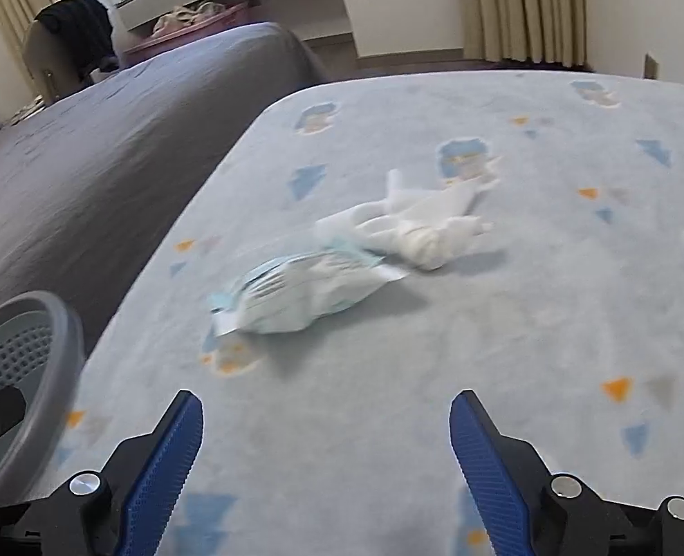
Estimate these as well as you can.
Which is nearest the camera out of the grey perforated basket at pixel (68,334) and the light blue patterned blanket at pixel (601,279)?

the light blue patterned blanket

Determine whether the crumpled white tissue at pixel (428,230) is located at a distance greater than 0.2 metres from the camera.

yes

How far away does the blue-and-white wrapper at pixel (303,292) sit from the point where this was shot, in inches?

9.4 inches

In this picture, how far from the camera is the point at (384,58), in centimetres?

184.3 centimetres

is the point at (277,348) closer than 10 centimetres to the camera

no

